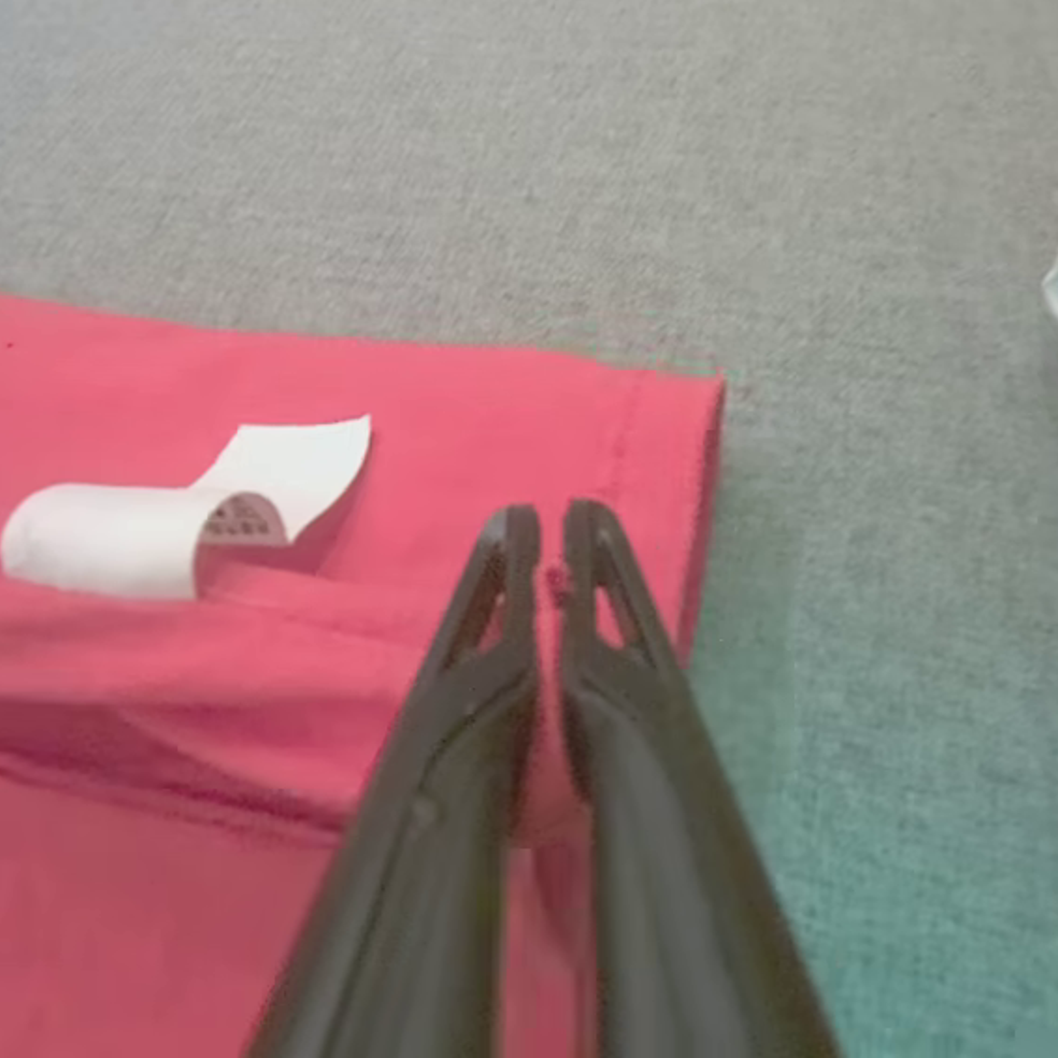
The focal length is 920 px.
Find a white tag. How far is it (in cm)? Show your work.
Pixel: (109, 541)
Endpoints: (13, 576), (361, 467)
Span in the image = √((361 - 13)² + (576 - 467)²) = 365 px
Physical span ≈ 5.3 cm
Depth = focal length × physical span / span in the image = 920 × 5.3 / 365 = 13.4 cm
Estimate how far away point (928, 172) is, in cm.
19.6
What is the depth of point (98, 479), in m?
0.16
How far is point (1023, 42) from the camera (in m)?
0.22
